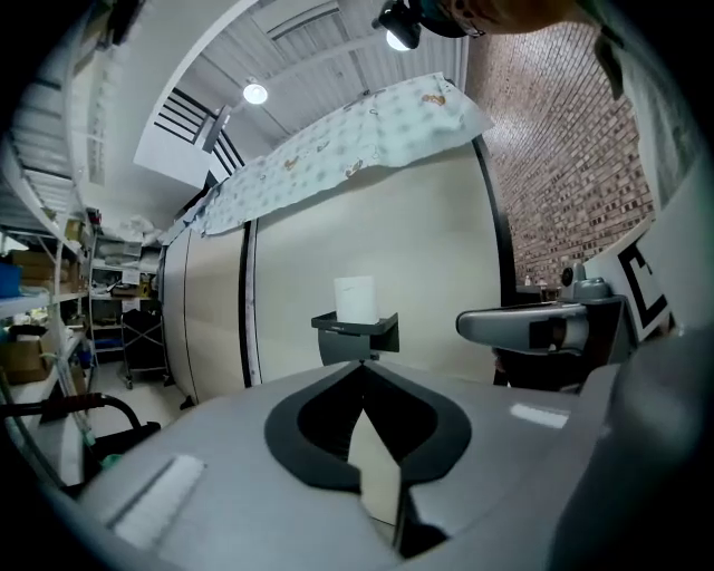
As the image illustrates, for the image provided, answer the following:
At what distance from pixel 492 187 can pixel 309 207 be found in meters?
0.523

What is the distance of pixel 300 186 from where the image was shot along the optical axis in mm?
520

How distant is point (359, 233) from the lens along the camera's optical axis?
433 mm

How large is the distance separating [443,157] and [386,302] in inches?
15.01

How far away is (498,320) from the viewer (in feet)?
0.329

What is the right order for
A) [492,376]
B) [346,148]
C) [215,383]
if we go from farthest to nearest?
[215,383] > [346,148] > [492,376]

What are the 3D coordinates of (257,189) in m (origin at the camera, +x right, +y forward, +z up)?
(-0.471, 0.660, 0.437)

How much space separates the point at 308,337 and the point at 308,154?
662 millimetres

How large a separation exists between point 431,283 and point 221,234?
3.403 feet

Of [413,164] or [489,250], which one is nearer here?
[489,250]

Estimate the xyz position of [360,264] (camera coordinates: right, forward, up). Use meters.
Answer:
(0.008, 0.427, 0.045)

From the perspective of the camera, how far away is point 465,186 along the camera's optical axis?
0.305 m

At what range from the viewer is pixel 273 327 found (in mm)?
617

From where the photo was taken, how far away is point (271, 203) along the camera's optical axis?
0.583 m

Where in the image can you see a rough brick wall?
[558,167]

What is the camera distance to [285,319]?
57.9 centimetres

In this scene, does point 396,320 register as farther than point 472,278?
Yes

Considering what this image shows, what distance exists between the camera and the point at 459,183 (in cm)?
31.2
